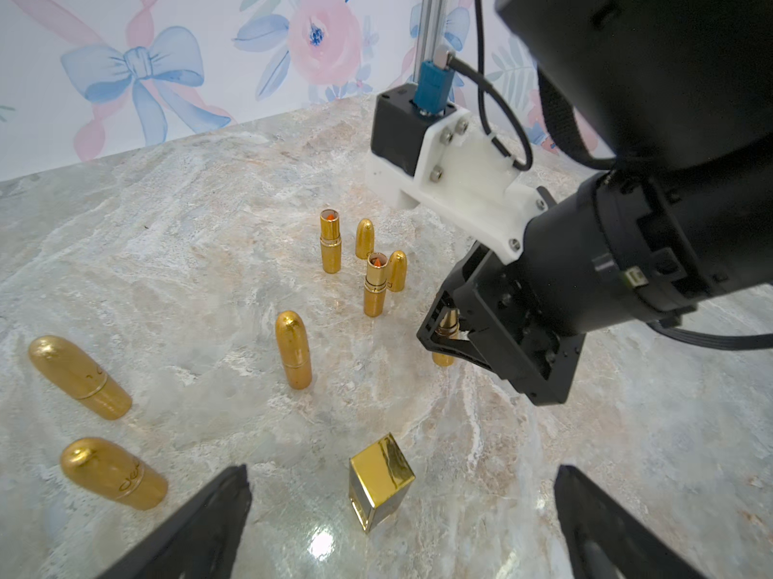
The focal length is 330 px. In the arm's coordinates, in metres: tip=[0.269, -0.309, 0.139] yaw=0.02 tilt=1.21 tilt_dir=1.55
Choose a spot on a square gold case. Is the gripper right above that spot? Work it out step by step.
Square gold case: at (381, 481)
Spot straight below the gripper: (378, 545)
Error right in the picture ≈ -0.003 m
Error up in the picture ≈ 0.013 m
Picture right, in the arm's axes = (cos(yaw), sin(yaw)) = (cos(0.02), sin(0.02)) = (1.000, 0.020)
Picture up, in the arm's axes = (-sin(yaw), cos(yaw)) = (-0.020, 1.000)
Move = error right · picture right + error up · picture up = -0.003 · (1.000, 0.020) + 0.013 · (-0.020, 1.000) = (-0.003, 0.013) m
Target = tip + move = (0.269, -0.309) + (-0.003, 0.013) = (0.266, -0.296) m
Distance to move = √((-0.003)² + 0.013²) = 0.013 m
Lined up (within 0.02 m)? 0.013 < 0.02, so yes
